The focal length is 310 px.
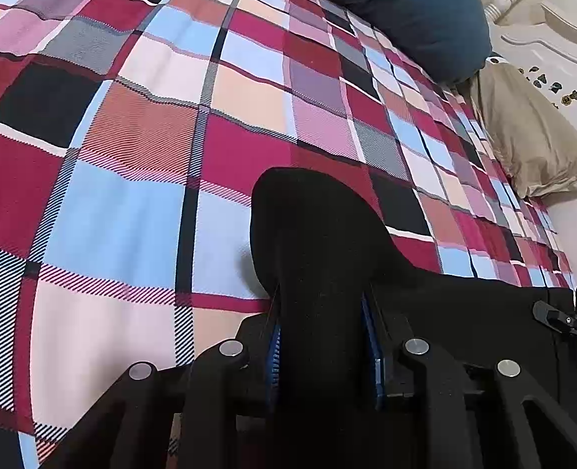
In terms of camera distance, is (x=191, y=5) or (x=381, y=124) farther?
(x=381, y=124)

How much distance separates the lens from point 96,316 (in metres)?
0.097

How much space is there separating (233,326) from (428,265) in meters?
0.162

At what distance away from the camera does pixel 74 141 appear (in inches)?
4.64

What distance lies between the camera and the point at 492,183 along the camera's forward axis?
0.429 meters

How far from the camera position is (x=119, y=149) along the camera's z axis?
0.430 ft

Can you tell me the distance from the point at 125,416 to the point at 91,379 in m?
0.050

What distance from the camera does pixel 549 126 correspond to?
0.502 m

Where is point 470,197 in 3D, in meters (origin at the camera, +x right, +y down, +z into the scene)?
(0.234, -0.045, 0.344)

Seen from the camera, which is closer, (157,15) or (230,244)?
(230,244)

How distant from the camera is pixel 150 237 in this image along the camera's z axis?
0.124m

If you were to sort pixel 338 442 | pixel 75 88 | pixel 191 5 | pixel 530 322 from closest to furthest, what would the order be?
pixel 338 442, pixel 75 88, pixel 530 322, pixel 191 5

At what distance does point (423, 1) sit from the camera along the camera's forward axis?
409 millimetres

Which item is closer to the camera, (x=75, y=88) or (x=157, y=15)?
(x=75, y=88)

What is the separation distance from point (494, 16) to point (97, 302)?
1.451 m

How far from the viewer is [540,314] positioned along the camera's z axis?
18.1 cm

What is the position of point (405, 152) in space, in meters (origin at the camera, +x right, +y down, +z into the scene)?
(0.119, -0.084, 0.291)

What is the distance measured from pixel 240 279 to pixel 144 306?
0.046m

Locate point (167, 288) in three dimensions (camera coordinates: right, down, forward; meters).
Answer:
(-0.050, 0.023, 0.118)

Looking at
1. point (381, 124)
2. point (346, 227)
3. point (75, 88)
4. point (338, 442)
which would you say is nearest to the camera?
point (338, 442)

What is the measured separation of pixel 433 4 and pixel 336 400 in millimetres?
640

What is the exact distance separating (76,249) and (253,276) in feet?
0.267

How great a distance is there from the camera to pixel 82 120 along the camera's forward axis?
0.124 m
